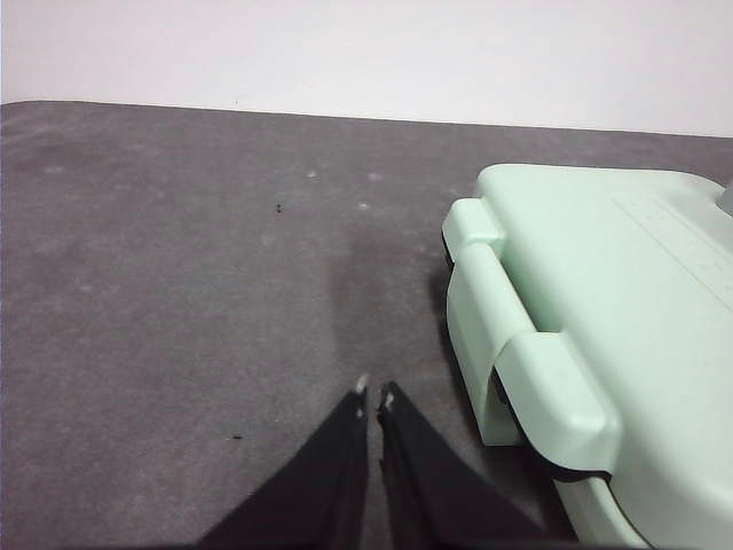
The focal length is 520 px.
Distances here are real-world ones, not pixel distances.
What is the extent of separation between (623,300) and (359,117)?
21.41 inches

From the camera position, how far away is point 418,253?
0.409 metres

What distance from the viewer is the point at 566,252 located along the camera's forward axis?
9.93 inches

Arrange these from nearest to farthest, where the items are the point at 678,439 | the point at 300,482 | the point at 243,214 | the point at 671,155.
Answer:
the point at 300,482 → the point at 678,439 → the point at 243,214 → the point at 671,155

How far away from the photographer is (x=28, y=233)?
15.24 inches

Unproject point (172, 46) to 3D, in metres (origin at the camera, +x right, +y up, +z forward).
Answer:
(-0.243, 0.274, 0.626)

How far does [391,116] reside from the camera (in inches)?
27.69

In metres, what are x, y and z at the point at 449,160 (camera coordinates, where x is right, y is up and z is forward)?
(0.083, 0.129, 0.584)

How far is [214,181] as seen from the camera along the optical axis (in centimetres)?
49.1

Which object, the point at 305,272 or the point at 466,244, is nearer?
the point at 466,244

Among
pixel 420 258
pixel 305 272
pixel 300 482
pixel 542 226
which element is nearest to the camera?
pixel 300 482

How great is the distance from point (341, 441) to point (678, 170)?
0.637m

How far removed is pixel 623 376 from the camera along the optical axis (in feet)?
0.611

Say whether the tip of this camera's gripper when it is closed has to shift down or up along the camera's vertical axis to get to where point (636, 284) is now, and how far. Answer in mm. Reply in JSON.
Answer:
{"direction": "up", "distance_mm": 26}

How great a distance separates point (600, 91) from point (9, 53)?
0.743m

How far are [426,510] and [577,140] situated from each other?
698 millimetres

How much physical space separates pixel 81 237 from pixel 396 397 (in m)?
0.361

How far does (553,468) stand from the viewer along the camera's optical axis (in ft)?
0.626

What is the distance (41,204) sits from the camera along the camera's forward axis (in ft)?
1.395

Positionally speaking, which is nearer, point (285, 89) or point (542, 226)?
point (542, 226)

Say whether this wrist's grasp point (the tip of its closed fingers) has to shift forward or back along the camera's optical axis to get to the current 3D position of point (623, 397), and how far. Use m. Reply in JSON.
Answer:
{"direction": "forward", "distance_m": 0.058}

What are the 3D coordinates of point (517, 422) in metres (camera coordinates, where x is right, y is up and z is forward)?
(0.055, -0.057, 0.202)

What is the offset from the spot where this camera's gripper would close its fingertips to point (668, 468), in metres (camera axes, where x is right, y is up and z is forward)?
(0.089, -0.030, 0.038)

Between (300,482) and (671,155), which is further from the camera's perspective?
(671,155)

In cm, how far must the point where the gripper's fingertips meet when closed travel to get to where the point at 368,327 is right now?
20.5

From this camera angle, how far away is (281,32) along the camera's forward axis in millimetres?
631

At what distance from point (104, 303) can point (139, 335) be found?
42mm
